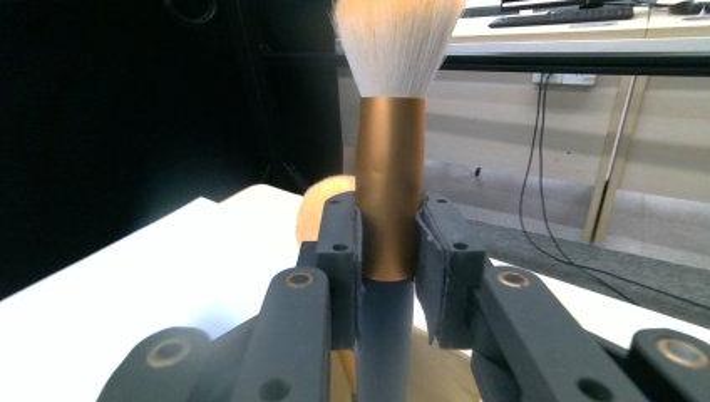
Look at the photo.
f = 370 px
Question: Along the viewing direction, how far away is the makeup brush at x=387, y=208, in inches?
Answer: I'd say 3.4 inches.

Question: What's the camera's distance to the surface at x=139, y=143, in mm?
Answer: The surface at x=139, y=143 sits about 1109 millimetres away.

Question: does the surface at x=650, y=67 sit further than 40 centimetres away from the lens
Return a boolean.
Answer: true

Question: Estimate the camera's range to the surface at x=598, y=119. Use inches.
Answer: Its depth is about 44.0 inches.

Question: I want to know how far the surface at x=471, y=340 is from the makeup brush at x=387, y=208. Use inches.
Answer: Estimated: 1.3 inches.

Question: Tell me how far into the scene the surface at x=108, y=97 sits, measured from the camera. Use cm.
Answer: It's roughly 102.3 centimetres from the lens.

